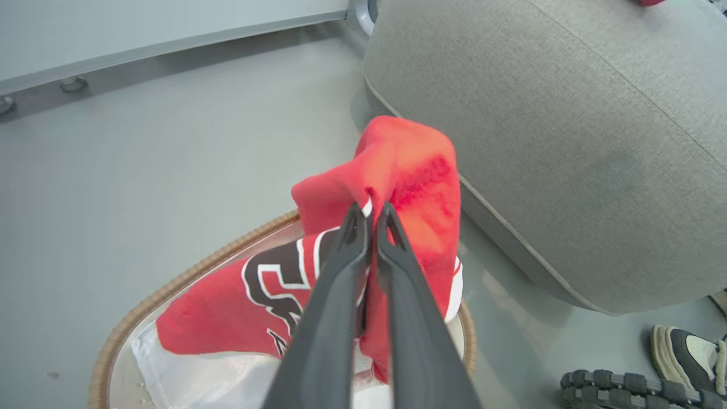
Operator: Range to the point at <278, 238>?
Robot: 27.3 centimeters
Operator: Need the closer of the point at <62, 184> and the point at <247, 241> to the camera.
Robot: the point at <247, 241>
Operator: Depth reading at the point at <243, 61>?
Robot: 57.0 centimeters
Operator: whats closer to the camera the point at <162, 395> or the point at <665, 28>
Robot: the point at <162, 395>
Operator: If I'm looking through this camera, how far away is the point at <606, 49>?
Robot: 26.4 centimeters
